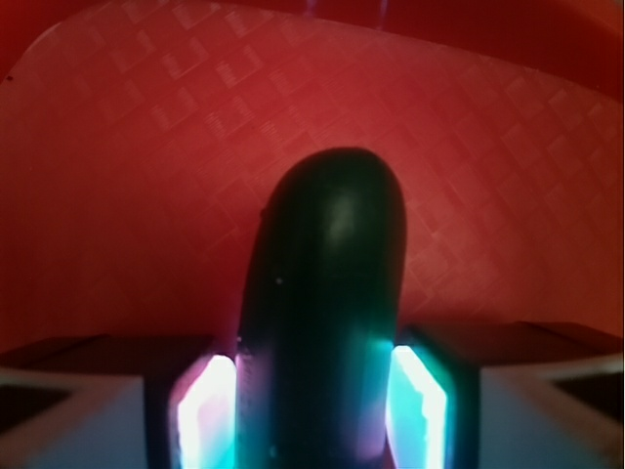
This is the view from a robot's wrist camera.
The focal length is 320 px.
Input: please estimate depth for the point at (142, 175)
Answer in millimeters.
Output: 84
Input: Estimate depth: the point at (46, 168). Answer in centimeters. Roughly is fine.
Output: 8
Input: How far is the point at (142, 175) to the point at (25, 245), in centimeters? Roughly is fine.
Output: 4
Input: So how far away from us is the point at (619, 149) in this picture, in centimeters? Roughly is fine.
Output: 9
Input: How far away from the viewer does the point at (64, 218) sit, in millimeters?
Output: 82
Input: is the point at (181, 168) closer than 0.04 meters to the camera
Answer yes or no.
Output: No
